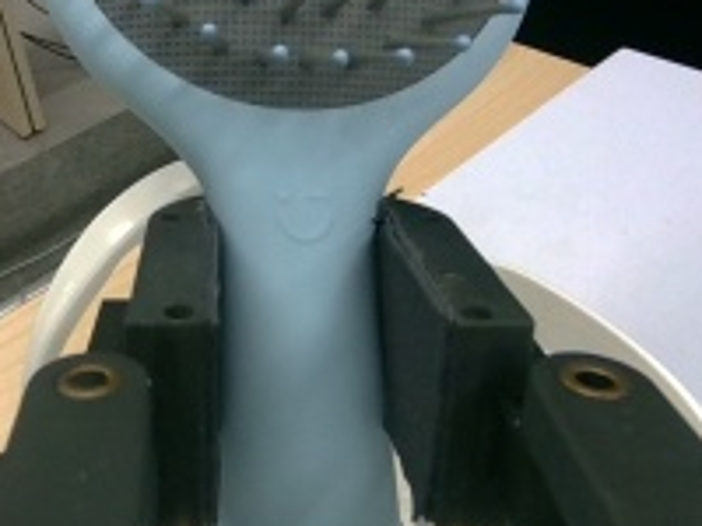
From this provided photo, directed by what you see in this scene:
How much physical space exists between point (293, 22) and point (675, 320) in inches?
11.29

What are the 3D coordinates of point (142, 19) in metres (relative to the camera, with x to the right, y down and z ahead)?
(-0.025, -0.029, 0.088)

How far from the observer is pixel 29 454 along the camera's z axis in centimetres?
5.9

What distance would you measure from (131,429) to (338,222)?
0.137 ft

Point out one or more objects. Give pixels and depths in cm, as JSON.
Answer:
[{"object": "light blue hairbrush", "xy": [296, 50], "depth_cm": 9.2}, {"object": "white slotted basket", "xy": [103, 243], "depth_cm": 13.0}]

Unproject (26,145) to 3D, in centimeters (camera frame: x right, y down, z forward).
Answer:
(-72.1, -26.0, 159.6)

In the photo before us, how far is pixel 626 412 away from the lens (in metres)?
0.071

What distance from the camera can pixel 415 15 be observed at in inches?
3.72

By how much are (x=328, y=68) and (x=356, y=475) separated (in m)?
0.048

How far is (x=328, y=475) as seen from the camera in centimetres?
9.0

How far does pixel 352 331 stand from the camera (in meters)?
0.096

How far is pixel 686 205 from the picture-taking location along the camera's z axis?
1.275ft

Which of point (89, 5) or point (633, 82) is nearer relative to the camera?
point (89, 5)

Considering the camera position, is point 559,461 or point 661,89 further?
point 661,89

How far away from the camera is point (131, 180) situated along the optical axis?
1.522 m

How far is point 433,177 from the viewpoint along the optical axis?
1.436ft

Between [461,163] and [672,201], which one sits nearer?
[672,201]
